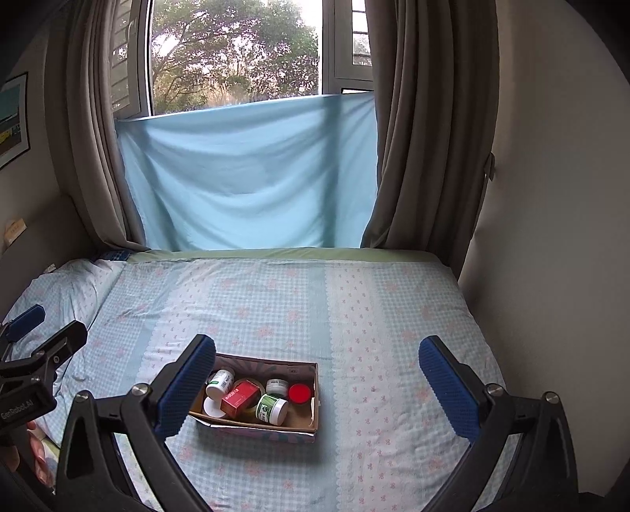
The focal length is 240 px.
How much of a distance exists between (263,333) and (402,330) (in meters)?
0.424

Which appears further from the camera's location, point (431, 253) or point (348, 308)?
point (431, 253)

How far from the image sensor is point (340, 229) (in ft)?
3.980

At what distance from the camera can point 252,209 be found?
1.111 meters

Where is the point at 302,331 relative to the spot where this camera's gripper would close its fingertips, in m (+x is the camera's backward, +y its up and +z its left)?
(-0.578, -0.150, 0.037)

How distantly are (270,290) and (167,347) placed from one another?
41.2 centimetres

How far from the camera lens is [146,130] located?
32.10 inches

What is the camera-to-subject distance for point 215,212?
1.116 metres

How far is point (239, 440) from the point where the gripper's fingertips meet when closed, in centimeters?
52.6

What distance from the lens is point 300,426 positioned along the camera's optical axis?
0.488 metres

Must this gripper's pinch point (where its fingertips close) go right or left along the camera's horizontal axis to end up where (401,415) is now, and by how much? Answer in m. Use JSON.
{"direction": "right", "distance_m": 0.216}

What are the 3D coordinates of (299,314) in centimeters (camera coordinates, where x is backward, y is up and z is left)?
(-75.6, -14.4, 4.8)

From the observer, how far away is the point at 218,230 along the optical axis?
1188 millimetres

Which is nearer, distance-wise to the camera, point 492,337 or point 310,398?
point 310,398

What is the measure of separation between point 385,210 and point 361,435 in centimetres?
79.5

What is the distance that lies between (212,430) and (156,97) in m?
1.369

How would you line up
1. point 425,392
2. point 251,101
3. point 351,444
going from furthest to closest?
point 251,101
point 425,392
point 351,444

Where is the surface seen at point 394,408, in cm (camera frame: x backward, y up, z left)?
(-51.8, -35.3, -20.3)

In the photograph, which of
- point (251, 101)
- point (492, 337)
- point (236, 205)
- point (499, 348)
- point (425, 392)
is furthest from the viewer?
point (236, 205)

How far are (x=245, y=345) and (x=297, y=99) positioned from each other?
3.082 ft

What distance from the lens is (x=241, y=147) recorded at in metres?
0.927

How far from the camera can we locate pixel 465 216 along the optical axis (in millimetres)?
862

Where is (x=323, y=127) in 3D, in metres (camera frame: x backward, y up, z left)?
(-0.884, 0.595, -0.034)

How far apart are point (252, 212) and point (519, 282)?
3.877 ft

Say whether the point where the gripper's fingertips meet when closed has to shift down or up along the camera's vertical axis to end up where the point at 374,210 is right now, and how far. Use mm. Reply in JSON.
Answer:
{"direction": "up", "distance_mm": 279}

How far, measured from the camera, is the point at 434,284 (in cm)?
83.5

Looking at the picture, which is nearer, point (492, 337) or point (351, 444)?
point (351, 444)
